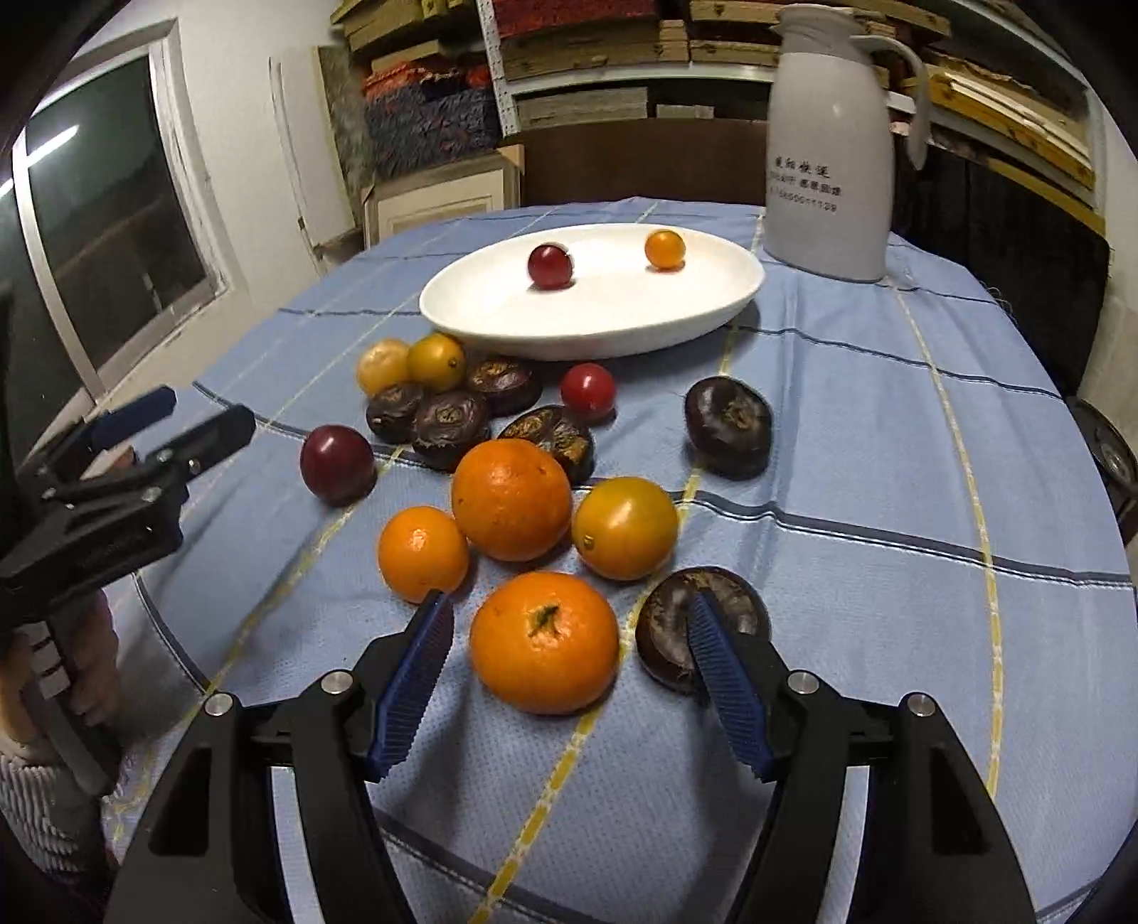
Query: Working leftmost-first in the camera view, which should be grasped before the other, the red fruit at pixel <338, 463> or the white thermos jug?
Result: the red fruit
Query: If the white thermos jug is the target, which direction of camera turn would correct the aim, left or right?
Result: right
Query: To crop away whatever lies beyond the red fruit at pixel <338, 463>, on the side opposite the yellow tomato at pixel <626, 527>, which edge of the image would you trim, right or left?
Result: left
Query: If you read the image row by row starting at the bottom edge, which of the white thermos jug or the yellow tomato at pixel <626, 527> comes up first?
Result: the yellow tomato
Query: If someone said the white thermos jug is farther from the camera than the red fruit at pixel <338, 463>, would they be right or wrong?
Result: right
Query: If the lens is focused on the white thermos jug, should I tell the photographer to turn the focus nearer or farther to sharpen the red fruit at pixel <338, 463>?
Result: nearer
